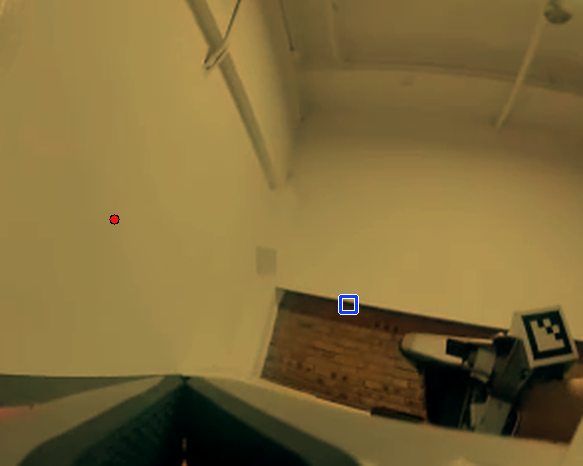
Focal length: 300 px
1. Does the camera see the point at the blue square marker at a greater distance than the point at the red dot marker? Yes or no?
Yes.
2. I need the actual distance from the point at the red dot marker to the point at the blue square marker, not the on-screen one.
Taking depth into account, the point at the red dot marker and the point at the blue square marker are 162.8 cm apart.
